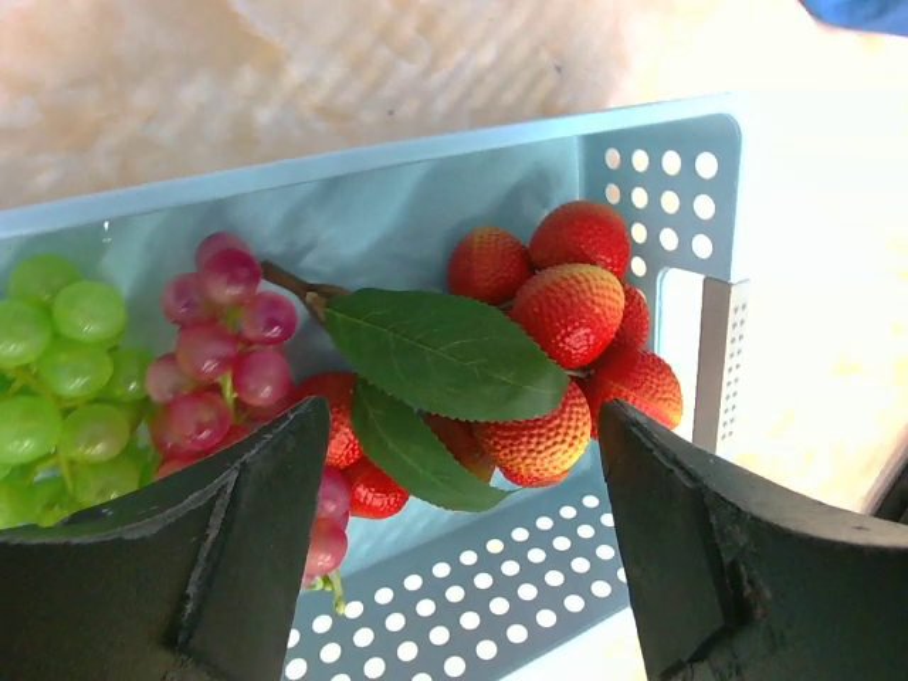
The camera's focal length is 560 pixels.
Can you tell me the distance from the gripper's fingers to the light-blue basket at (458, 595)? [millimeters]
Around 144mm to the light-blue basket at (458, 595).
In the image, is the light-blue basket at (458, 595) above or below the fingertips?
In the image, the light-blue basket at (458, 595) is below the fingertips.
